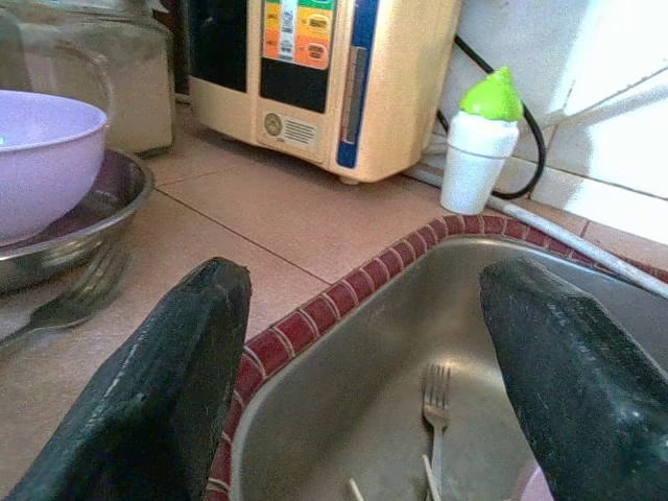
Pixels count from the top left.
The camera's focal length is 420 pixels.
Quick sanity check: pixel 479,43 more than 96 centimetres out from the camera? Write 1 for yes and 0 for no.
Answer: 0
